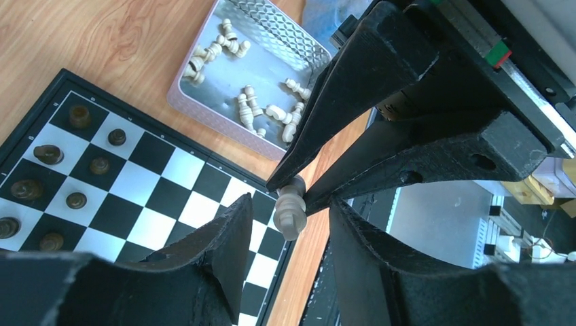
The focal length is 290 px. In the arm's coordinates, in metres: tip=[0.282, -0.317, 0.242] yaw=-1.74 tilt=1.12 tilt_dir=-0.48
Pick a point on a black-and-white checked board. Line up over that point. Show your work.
Black-and-white checked board: at (168, 186)
Spot straight below the gripper: (290, 200)
Offset right in the image ≈ -0.022 m
Offset up in the image ≈ 0.018 m
Image right, in the arm's axes = (cos(yaw), sin(yaw)) = (cos(-1.74), sin(-1.74)) = (-0.168, -0.986)
Image up, in the arm's axes = (-sin(yaw), cos(yaw)) = (0.986, -0.168)
Move = offset right * image right + offset up * image up = -0.022 * (-0.168, -0.986) + 0.018 * (0.986, -0.168) = (0.021, 0.019) m
New position = tip + move = (0.282, -0.317) + (0.021, 0.019) = (0.303, -0.298) m
Distance to move = sqrt(0.021^2 + 0.019^2) = 0.028 m
Lined up before the move (within 0.02 m)? 0.028 >= 0.02, so no
